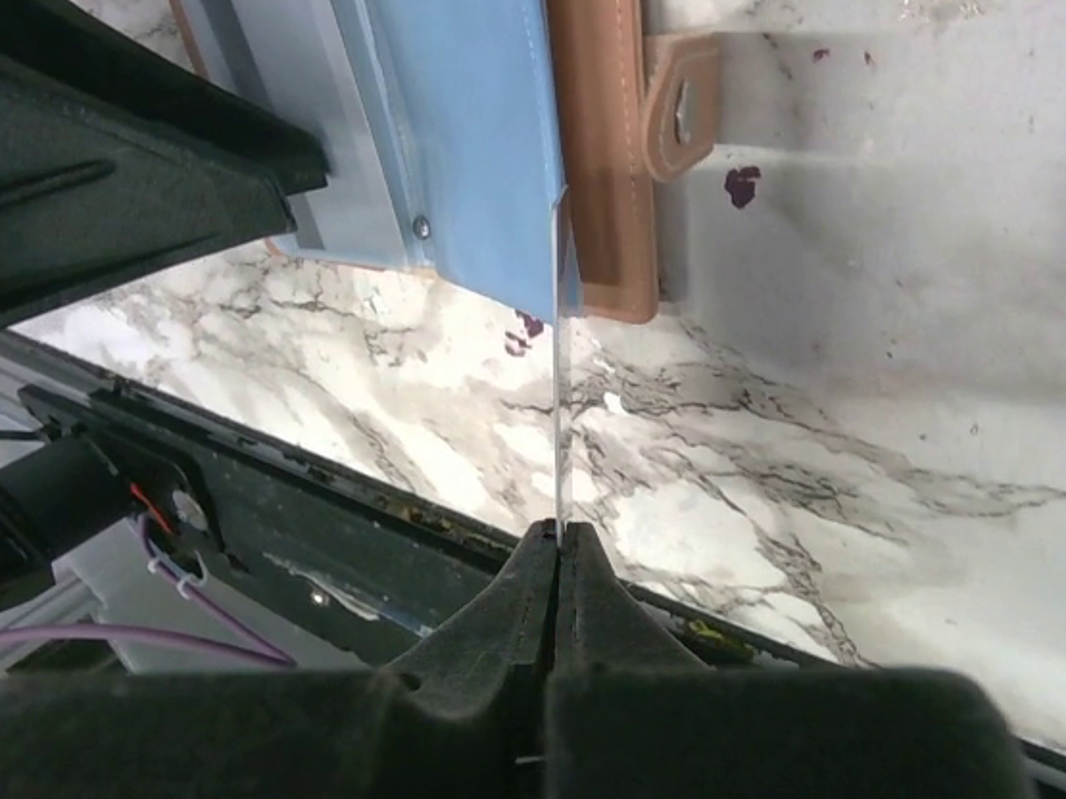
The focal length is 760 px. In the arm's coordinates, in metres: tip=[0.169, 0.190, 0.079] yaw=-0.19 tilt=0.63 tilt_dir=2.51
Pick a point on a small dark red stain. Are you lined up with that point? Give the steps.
Small dark red stain: pixel (738, 183)
Spot straight below the gripper: (721, 383)
Error right in the picture ≈ 0.001 m
Error up in the picture ≈ 0.052 m
Picture right, in the arm's axes = (cos(yaw), sin(yaw)) = (cos(-0.19), sin(-0.19)) = (0.982, -0.189)
Picture up, in the arm's axes = (-sin(yaw), cos(yaw)) = (0.189, 0.982)
Move = error right · picture right + error up · picture up = 0.001 · (0.982, -0.189) + 0.052 · (0.189, 0.982) = (0.011, 0.051) m
Goal = tip + move = (0.169, 0.190) + (0.011, 0.051) = (0.180, 0.241) m
Length of the move = √(0.011² + 0.051²) = 0.052 m
Lined up (within 0.02 m)? 0.052 ≥ 0.02, so no
